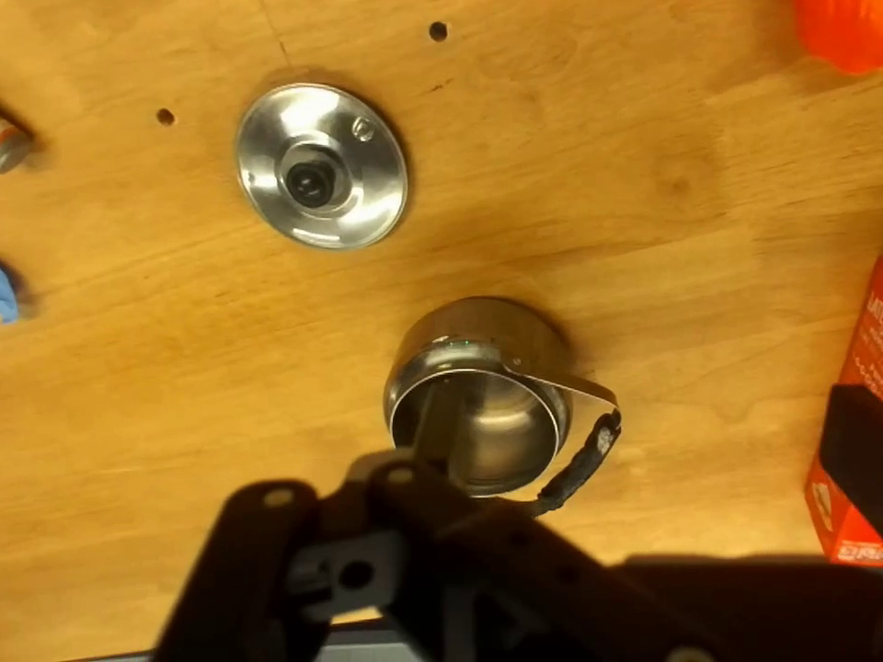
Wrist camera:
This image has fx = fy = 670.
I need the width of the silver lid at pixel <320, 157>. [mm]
About 92 mm.
